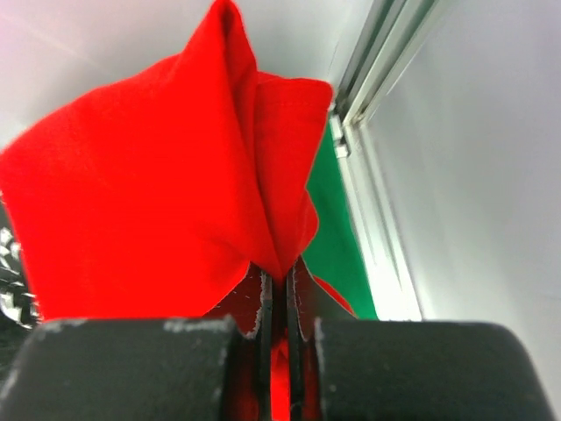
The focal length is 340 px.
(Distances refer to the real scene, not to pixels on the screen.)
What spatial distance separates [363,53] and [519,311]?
20.1 centimetres

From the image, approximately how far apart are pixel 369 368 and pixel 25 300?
34.7 centimetres

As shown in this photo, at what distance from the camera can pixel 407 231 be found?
0.316 m

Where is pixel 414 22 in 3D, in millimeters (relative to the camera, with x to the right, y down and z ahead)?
(74, -109, 193)

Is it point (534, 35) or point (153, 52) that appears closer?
point (534, 35)

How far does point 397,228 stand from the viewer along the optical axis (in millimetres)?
334

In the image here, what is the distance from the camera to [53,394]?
0.030 metres

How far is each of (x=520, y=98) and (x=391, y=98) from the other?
0.129m

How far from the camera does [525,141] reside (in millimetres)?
154

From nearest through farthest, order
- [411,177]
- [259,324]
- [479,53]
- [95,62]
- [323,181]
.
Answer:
[259,324]
[479,53]
[95,62]
[411,177]
[323,181]

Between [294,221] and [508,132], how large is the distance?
0.117 meters

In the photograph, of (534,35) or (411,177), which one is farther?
(411,177)

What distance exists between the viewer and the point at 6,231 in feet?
0.963

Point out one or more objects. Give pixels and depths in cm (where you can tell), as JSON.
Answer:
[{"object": "green t-shirt", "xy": [337, 237], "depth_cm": 30.4}, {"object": "red t-shirt", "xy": [158, 193]}]

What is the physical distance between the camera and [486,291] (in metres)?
0.217

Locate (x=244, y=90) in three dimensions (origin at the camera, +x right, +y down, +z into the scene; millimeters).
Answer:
(-16, -50, 138)

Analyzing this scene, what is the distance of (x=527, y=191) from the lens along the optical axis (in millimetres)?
162

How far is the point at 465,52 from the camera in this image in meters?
0.176
